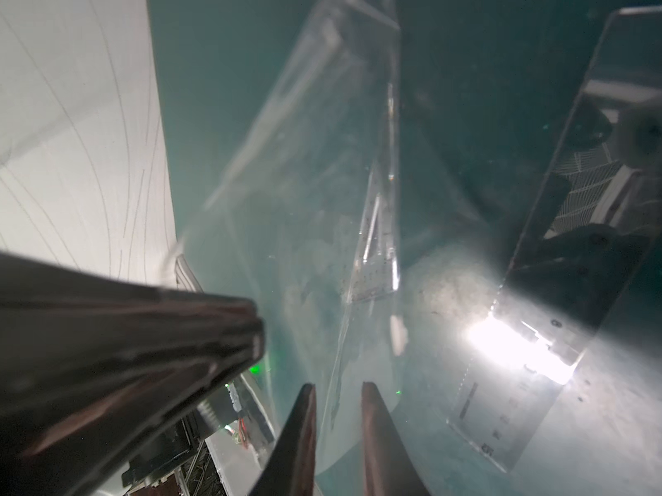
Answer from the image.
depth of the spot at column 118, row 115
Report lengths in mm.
412

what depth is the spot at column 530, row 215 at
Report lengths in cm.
10.0

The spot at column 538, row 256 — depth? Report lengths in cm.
10.1

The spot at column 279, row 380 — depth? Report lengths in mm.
300

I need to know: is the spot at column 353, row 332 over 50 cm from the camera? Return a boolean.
false

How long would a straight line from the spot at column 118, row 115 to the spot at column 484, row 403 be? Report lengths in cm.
54.1

